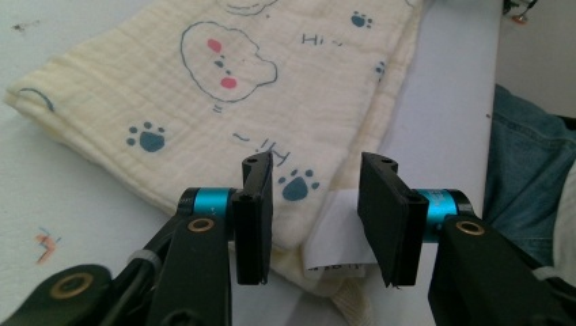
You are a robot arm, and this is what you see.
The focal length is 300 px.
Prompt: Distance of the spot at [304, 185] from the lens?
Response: That's 4.3 in.

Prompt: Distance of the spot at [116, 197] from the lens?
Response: That's 4.5 in.

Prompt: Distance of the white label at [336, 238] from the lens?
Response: That's 3.8 in.

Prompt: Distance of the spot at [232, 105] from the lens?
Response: That's 5.6 in.

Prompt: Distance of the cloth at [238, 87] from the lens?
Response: That's 6.1 in.

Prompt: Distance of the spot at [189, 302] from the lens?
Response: That's 1.9 in.

